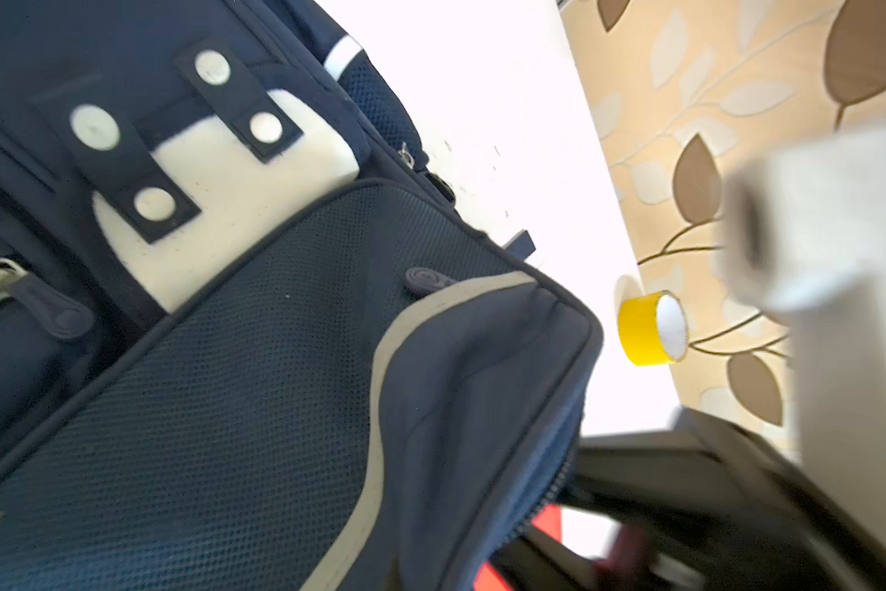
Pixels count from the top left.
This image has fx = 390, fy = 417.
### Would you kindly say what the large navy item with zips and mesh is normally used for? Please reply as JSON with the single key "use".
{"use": "carrying belongings"}

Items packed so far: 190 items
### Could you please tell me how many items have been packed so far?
190 items

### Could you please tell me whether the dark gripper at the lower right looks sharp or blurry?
It looks blurry.

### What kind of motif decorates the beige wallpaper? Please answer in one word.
Leaves

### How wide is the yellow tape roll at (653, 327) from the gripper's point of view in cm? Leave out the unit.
9

